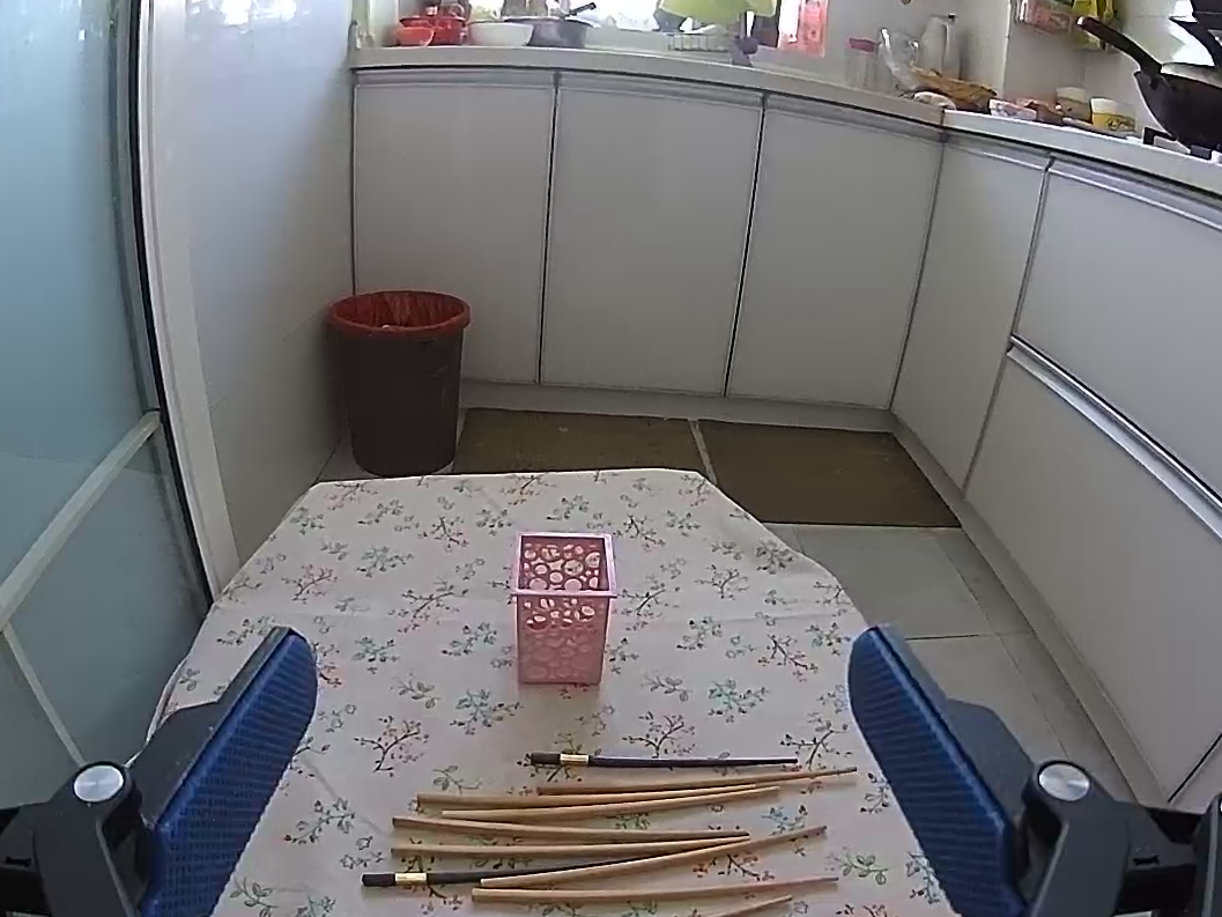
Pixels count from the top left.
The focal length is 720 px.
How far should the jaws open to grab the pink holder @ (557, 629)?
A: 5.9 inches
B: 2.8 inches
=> B
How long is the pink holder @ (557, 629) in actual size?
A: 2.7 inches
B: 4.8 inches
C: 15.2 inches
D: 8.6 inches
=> B
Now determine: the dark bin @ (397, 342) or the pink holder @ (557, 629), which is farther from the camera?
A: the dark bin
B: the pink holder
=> A
